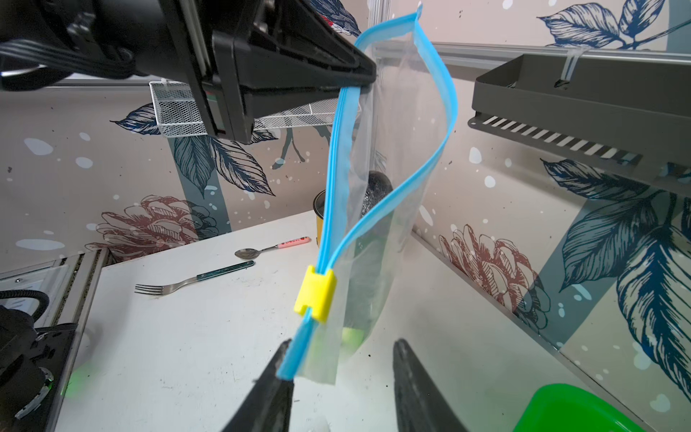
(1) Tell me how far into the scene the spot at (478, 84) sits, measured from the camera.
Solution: 32.7 centimeters
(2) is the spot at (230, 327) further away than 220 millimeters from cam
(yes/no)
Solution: yes
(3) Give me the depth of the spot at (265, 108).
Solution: 13.9 centimeters
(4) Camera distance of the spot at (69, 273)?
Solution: 51.3 centimeters
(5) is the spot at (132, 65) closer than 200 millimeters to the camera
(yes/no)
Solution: yes
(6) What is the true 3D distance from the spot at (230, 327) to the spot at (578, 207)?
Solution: 62.7 centimeters
